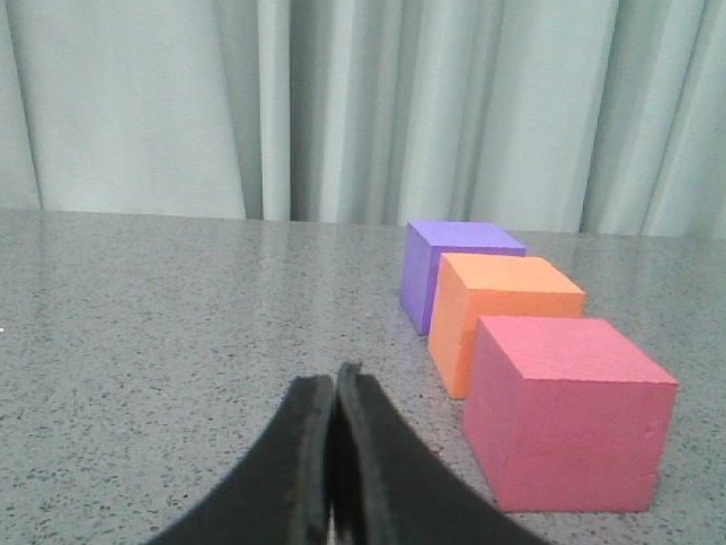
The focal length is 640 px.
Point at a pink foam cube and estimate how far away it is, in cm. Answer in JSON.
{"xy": [569, 415], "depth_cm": 24.1}
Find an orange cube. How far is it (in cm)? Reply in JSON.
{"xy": [478, 285], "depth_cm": 31.7}
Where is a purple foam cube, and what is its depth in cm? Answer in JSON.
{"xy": [431, 239], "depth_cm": 40.1}
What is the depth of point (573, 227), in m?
0.688
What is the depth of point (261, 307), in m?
0.431
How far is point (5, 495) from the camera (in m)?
0.244
